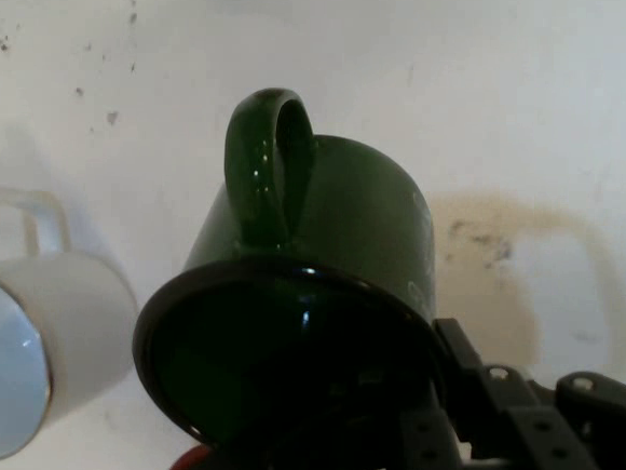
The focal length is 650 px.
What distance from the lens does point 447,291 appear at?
362 millimetres

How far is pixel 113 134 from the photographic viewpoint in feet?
1.346

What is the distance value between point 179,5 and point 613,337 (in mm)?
306

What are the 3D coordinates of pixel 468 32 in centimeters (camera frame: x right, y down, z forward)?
(8.2, -10.6, 34.7)

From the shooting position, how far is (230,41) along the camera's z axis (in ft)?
1.255

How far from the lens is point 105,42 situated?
0.406 meters

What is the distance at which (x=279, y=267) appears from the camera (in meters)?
0.136

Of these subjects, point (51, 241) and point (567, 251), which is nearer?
point (567, 251)

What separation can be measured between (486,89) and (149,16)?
0.669 ft

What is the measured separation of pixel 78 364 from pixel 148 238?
91 mm

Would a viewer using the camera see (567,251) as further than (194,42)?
No

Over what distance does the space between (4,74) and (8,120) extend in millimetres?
30

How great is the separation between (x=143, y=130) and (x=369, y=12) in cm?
15.4

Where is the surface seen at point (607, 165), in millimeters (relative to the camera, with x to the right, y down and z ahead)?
(149, -35, 335)

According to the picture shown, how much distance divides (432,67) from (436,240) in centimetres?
9.3

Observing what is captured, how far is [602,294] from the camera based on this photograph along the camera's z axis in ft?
1.118

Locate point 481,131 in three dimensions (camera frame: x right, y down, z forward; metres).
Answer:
(0.090, -0.055, 0.349)

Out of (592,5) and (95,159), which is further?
(95,159)

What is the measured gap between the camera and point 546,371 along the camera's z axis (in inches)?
13.86

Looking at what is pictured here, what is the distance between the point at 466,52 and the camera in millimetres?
348

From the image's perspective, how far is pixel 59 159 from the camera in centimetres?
42.2
